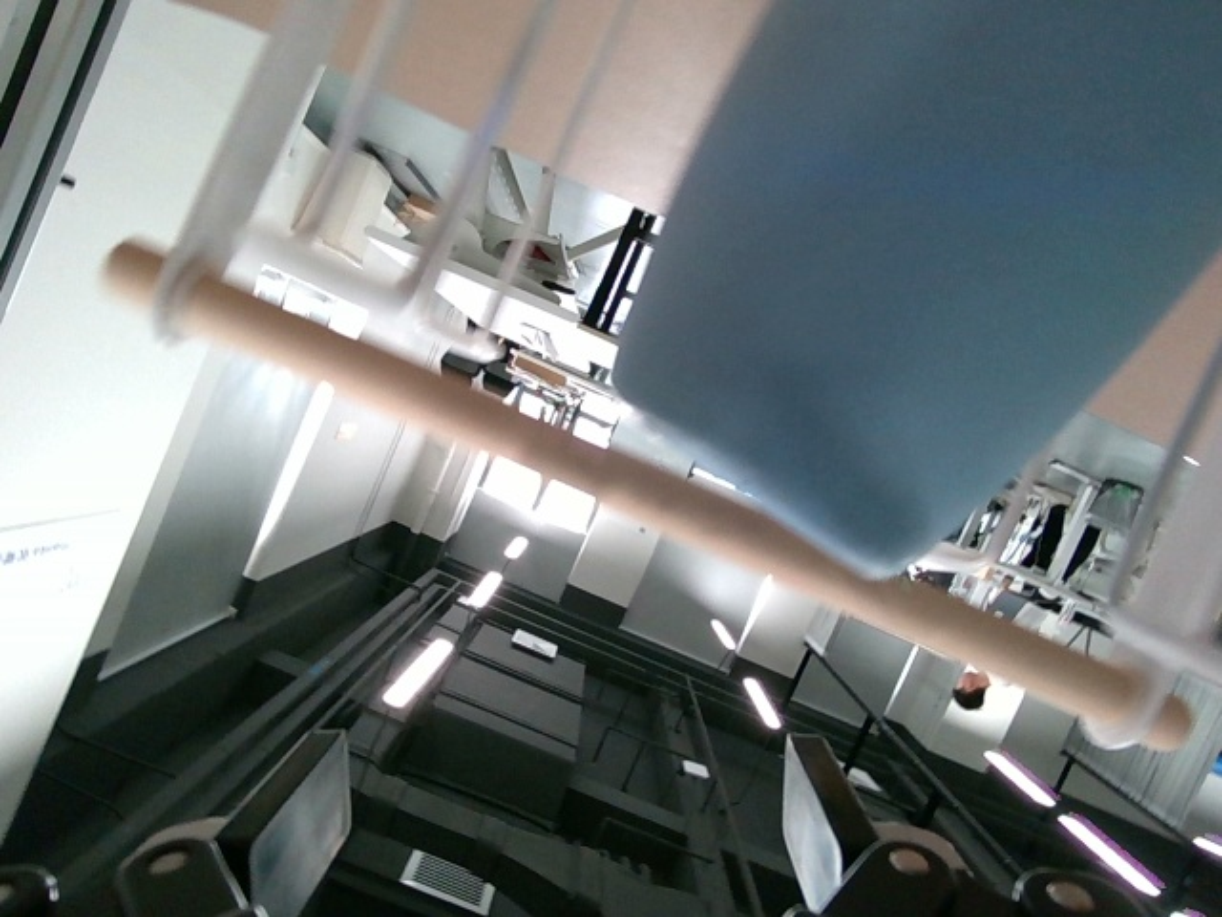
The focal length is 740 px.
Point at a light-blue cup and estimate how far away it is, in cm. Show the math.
Location: (955, 251)
Opposite edges: (719, 110), (1141, 337)
Apparent size = √((1141 - 719)² + (337 - 110)²) = 479 px
Physical size ≈ 7.2 cm
Depth = focal length × physical size / apparent size = 740 × 7.2 / 479 = 11.1 cm
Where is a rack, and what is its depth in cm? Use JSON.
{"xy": [289, 115], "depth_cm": 15.6}
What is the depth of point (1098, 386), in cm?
11.2
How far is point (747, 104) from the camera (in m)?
0.113
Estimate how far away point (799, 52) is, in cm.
10.9
